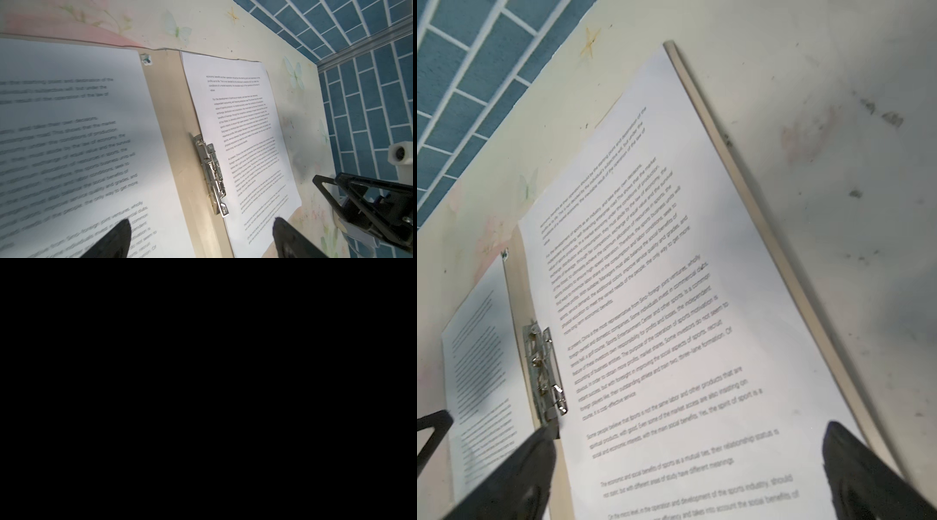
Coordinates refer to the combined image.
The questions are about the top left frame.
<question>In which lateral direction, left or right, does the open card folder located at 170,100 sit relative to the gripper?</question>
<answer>left</answer>
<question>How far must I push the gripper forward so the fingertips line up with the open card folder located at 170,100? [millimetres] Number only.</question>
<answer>117</answer>
